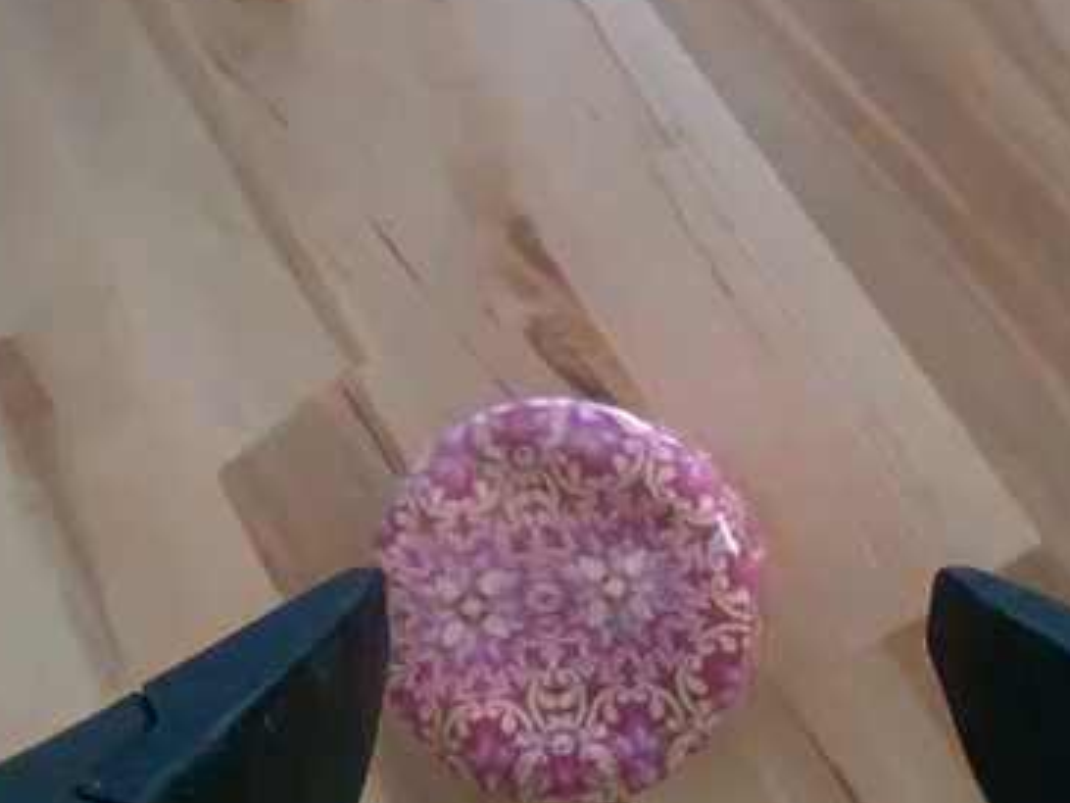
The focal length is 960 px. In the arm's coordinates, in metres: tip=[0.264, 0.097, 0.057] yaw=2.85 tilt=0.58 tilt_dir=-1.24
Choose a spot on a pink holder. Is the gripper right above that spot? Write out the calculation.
Pink holder: at (568, 639)
Where the gripper would land: (736, 589)
Gap right in the image ≈ -0.025 m
Gap up in the image ≈ -0.007 m
Image right, in the arm's axes = (cos(yaw), sin(yaw)) = (cos(2.85), sin(2.85)) = (-0.958, 0.287)
Image up, in the arm's axes = (-sin(yaw), cos(yaw)) = (-0.287, -0.958)
Move = gap right × image right + gap up × image up = -0.025 × (-0.958, 0.287) + (-0.007) × (-0.287, -0.958) = (0.026, 0.000) m
Target = tip + move = (0.264, 0.097) + (0.026, 0.000) = (0.290, 0.097) m
Length of the move = √(0.026² + 0.000²) = 0.026 m
Lined up (within 0.02 m)? 0.026 ≥ 0.02, so no
